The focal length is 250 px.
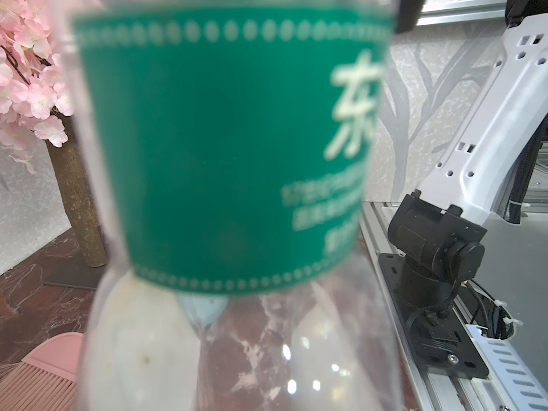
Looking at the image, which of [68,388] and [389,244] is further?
[389,244]

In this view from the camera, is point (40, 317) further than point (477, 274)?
No

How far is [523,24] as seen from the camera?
293 mm

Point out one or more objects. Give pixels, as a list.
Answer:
- green-label bottle [227, 155]

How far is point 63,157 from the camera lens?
367 mm

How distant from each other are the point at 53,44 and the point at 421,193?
511 millimetres

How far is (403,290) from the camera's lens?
15.10 inches

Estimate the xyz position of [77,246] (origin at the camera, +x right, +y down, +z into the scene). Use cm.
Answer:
(-44.9, 8.8, 52.0)

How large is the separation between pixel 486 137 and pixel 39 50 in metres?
0.540

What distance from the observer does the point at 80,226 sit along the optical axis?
1.364 ft

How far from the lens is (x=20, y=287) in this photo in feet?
1.345

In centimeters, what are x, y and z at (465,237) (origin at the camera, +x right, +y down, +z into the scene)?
(20.9, 3.3, 30.9)

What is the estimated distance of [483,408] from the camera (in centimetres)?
29.0

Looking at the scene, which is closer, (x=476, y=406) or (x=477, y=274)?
(x=476, y=406)

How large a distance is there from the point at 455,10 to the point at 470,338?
1.675 feet

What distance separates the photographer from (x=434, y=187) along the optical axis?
0.326 meters

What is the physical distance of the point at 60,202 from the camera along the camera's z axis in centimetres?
60.3

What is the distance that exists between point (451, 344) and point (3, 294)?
2.312 ft
